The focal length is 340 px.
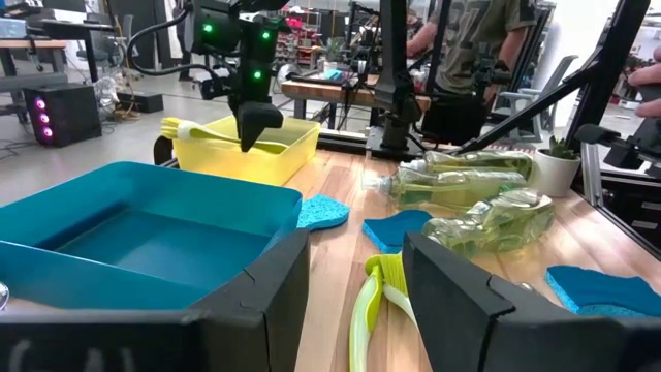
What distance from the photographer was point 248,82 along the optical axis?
0.496m

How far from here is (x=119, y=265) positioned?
34.9 centimetres

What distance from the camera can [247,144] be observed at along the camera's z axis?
512mm

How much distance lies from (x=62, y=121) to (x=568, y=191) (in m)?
3.363

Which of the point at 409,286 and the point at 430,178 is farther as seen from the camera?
the point at 430,178

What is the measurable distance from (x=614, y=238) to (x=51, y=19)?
438.5cm

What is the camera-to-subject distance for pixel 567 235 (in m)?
0.494

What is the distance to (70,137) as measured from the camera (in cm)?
275.1

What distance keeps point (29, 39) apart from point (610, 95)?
386.5cm

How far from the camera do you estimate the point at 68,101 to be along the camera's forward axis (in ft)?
8.839

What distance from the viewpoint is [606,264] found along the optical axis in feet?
1.407

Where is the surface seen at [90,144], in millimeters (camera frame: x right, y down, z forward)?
(-2033, -378, 2783)

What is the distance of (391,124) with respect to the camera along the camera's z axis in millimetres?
725

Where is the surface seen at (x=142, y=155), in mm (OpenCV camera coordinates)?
(-1523, -269, 2659)

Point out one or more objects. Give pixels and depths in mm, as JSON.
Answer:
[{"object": "lime-green dish brush", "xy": [195, 130], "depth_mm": 525}, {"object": "table", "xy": [346, 264], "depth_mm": 385}]

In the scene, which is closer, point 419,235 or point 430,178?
point 419,235

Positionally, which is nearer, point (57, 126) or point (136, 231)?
point (136, 231)

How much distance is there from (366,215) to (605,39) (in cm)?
56.0
